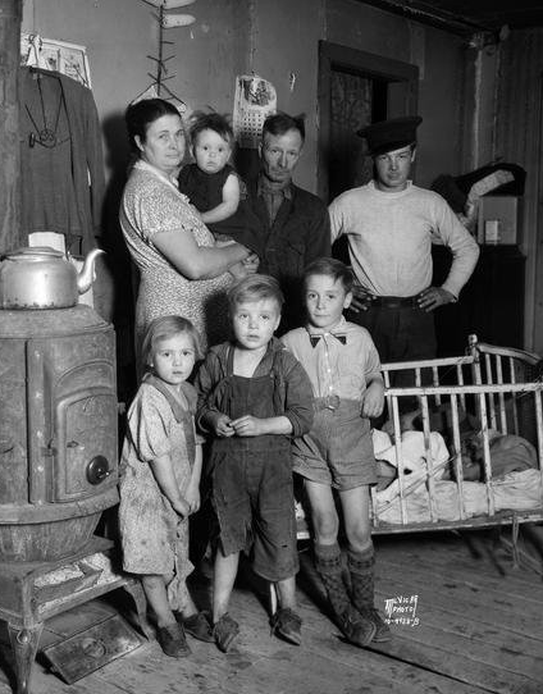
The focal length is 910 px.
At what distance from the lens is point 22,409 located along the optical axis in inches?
106

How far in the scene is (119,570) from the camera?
122 inches

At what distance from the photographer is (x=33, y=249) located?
2.83 meters

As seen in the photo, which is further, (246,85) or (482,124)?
(482,124)

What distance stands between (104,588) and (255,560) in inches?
20.5

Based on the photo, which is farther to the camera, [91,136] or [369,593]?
[91,136]

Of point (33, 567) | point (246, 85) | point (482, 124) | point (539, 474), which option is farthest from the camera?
point (482, 124)

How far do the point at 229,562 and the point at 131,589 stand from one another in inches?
13.8

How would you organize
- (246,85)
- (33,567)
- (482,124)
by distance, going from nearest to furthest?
(33,567), (246,85), (482,124)

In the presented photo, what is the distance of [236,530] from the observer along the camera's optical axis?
3105mm

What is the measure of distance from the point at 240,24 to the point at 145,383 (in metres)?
2.69

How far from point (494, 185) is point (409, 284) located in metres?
2.45

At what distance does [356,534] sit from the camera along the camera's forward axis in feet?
10.7

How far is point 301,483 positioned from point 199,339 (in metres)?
0.68

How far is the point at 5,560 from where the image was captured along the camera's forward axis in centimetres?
286

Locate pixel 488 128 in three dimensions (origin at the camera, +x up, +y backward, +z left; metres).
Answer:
(1.70, -7.13, -1.69)

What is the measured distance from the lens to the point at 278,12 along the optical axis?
5.20 meters

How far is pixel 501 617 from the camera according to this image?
338 centimetres

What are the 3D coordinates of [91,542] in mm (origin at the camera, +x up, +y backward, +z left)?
(-655, -3039, 604)

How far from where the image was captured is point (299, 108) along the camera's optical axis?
537cm

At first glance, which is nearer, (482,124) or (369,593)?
(369,593)

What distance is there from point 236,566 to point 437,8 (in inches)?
176

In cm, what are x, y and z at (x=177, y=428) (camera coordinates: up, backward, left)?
(-28, -308, 32)
